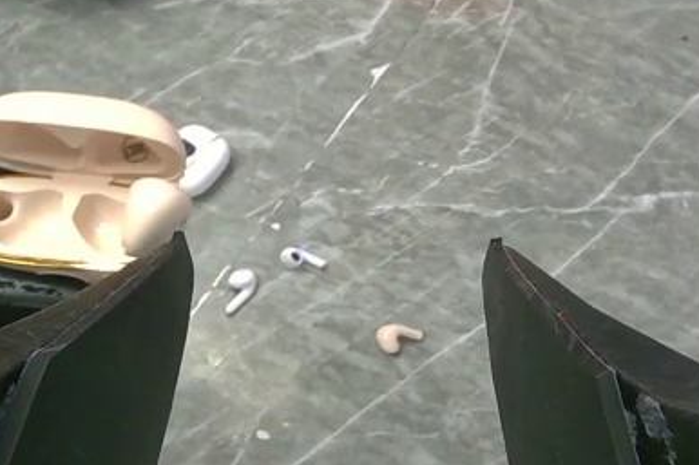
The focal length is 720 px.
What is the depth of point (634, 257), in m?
0.520
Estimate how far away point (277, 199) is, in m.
0.519
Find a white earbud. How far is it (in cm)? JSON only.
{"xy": [243, 277], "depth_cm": 47.8}
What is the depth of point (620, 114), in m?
0.585
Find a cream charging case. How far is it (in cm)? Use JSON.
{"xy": [69, 214], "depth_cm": 17.1}
